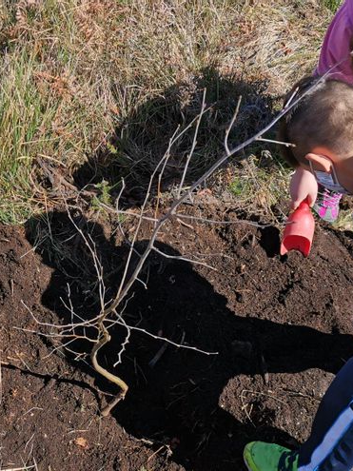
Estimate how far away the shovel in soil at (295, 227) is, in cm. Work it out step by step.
Opposite edges: (307, 198), (298, 251)
Actual size ≈ 21.5 cm
Apparent size = √((307 − 298)² + (251 − 198)²) = 54 px
Focal length ≈ 620 px
Distance from the camera = focal length × actual size ÷ apparent size = 620 × 21.5 ÷ 54 = 246.9 cm
